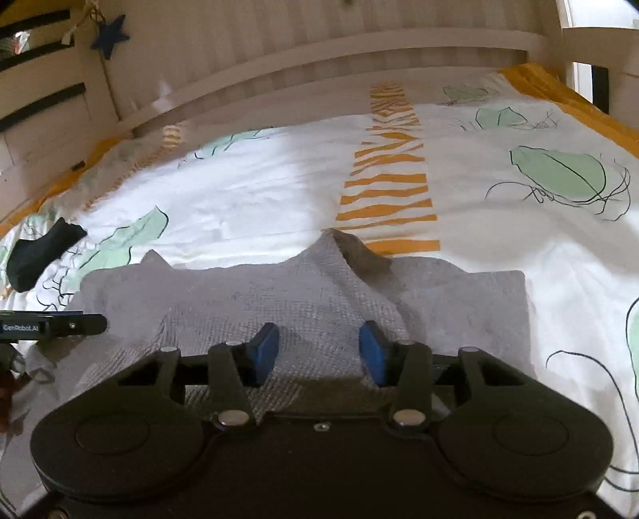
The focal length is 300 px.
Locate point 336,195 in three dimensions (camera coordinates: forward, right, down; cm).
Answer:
(33.9, 1.6, -7.8)

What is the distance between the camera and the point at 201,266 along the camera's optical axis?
28.6 centimetres

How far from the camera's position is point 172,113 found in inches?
42.21

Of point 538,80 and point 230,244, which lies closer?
point 230,244

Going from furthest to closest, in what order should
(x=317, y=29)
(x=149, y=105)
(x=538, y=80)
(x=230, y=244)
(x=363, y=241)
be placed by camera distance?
(x=149, y=105)
(x=317, y=29)
(x=538, y=80)
(x=230, y=244)
(x=363, y=241)

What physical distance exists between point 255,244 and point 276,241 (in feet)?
0.077

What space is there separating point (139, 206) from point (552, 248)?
68.4 centimetres

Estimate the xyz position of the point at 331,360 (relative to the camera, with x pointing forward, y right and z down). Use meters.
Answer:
(0.127, 0.004, 0.043)

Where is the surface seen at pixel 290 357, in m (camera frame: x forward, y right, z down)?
(0.130, -0.015, 0.043)

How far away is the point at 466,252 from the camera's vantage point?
201 mm

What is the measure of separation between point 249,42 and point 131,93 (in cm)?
66.9

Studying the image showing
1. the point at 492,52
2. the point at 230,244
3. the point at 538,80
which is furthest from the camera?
the point at 492,52

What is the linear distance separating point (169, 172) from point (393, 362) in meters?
0.778

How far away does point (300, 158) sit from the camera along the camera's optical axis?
1.516ft

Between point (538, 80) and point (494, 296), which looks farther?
point (538, 80)

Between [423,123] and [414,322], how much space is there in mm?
473

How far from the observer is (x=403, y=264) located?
0.601 ft

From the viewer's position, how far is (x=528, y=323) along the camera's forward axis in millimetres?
128

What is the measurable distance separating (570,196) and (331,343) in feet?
0.904

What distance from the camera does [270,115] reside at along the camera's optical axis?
819 millimetres

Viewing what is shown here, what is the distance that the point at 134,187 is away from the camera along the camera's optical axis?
2.249 ft

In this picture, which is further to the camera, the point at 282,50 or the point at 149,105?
the point at 149,105

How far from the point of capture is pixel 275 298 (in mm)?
156
